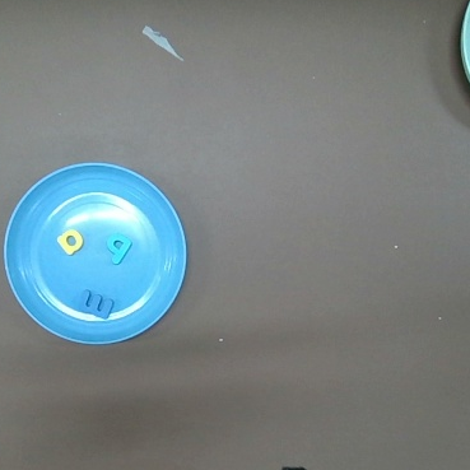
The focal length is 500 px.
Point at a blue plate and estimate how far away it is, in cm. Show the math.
Position in the image: (139, 210)
Endpoints: (4, 254), (186, 254)
Apparent size = 186 - 4 = 182 px
True size ~ 19.8 cm
Distance from the camera = focal length * true size / apparent size = 500 * 19.8 / 182 = 54.4 cm
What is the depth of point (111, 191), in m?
0.548
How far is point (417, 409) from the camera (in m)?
0.597
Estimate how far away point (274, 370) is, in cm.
58.4
